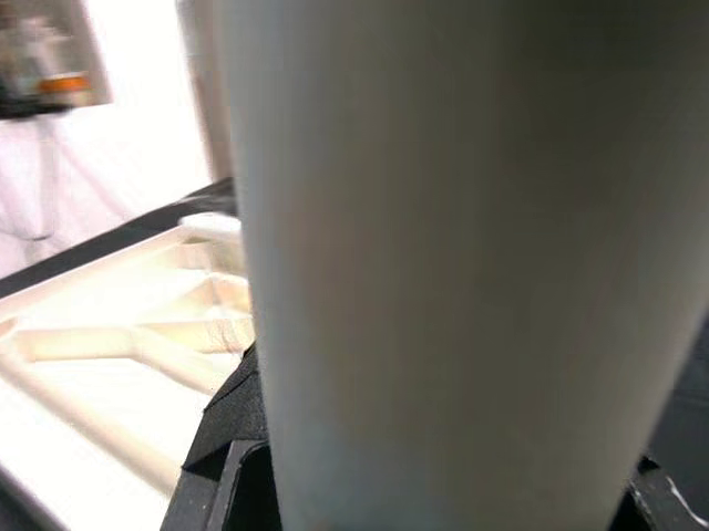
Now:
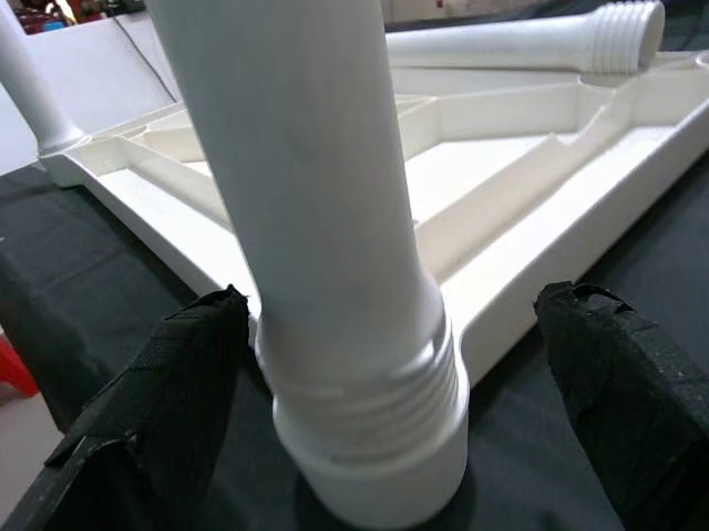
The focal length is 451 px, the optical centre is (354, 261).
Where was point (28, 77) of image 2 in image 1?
out of view
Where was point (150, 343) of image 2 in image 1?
on the gripper
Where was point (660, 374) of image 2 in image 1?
on the gripper
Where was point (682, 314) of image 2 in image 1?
out of view
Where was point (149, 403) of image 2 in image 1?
on the gripper
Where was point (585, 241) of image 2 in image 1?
out of view
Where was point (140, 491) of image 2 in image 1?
on the gripper
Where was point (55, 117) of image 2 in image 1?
out of view
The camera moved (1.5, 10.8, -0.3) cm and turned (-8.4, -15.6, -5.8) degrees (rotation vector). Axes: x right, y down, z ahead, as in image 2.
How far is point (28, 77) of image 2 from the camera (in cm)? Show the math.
Same point in image 1: out of view, so can't triangulate
Estimated depth: about 43.1 cm
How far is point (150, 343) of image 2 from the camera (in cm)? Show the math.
Same point in image 1: it moves with the camera, so can't triangulate
Estimated depth: about 7.6 cm
